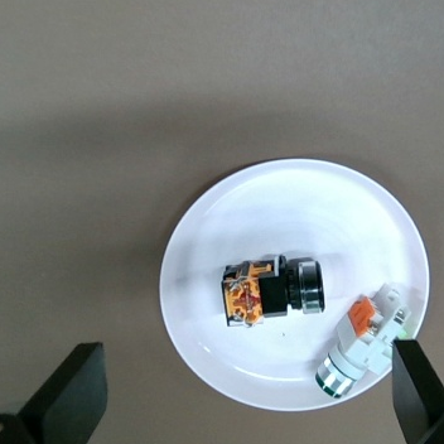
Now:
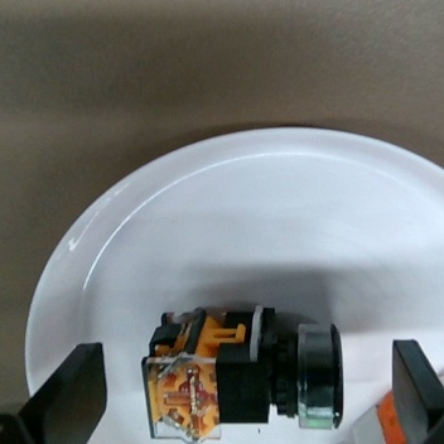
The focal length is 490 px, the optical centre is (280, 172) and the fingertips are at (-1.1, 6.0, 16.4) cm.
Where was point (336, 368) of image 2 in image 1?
[319, 280]
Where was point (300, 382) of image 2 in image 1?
[301, 289]
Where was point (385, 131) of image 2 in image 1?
[333, 157]
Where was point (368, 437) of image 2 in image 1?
[344, 327]
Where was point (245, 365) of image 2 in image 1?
[272, 278]
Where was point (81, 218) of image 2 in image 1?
[186, 214]
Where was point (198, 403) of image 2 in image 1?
[250, 304]
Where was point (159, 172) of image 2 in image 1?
[223, 187]
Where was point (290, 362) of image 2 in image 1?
[295, 280]
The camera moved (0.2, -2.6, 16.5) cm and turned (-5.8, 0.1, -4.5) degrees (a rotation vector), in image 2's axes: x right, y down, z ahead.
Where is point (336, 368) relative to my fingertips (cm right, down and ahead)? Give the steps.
In image 1: (319, 280)
Lens distortion: small
Without the rotation = (319, 280) rotated by (5.8, -0.1, 4.5) degrees = (311, 232)
Parallax in y = 232 - 368 = -136 px
Pixels from centre = 232 - 172 = 60 px
Depth = (focal length · move down - pixels from centre · move ahead) / parallax = (490 · (-2.6) - 60 · 16.5) / (-136) = (-1274 - 990) / (-136) = -2264 / (-136) = 16.6 cm
Right of the camera = (x - centre x) · depth / focal length = (336 - 280) · 16.6 / 490 = 1.9 cm
Down from the camera = (y - centre y) · depth / focal length = (368 - 172) · 16.6 / 490 = 6.6 cm
Offset = (right, down, depth) - fingertips = (1.9, 6.6, 16.6) - (-1.1, 6.0, 16.4) = (3.0, 0.6, 0.2) cm
Between the fingers? maybe
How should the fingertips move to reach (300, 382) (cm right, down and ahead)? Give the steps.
In image 1: (301, 289)
Lens distortion: small
Without the rotation = (301, 289) rotated by (5.8, -0.1, 4.5) degrees = (293, 239)
Parallax in y = 239 - 382 = -143 px
Pixels from centre = 239 - 172 = 67 px
Depth = (focal length · move down - pixels from centre · move ahead) / parallax = (490 · (-2.6) - 67 · 16.5) / (-143) = (-1274 - 1105.5) / (-143) = -2379.5 / (-143) = 16.6 cm
Right of the camera = (x - centre x) · depth / focal length = (300 - 280) · 16.6 / 490 = 0.7 cm
Down from the camera = (y - centre y) · depth / focal length = (382 - 172) · 16.6 / 490 = 7.1 cm
Offset = (right, down, depth) - fingertips = (0.7, 7.1, 16.6) - (-1.1, 6.0, 16.4) = (1.8, 1.1, 0.2) cm
Between the fingers? maybe
